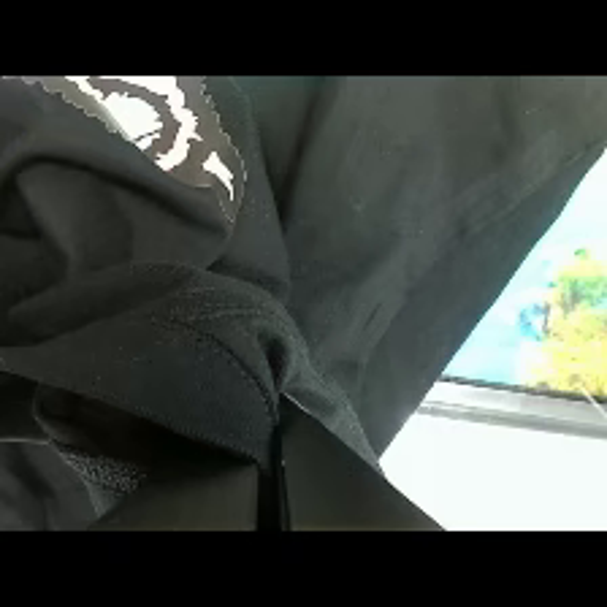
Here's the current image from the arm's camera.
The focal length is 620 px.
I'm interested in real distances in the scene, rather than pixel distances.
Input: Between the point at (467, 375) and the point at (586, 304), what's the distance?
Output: About 2.9 inches.
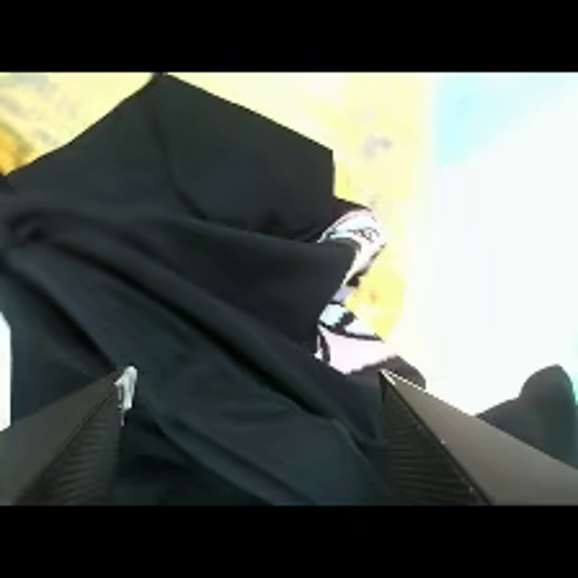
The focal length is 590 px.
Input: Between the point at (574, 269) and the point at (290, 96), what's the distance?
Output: About 11.5 inches.
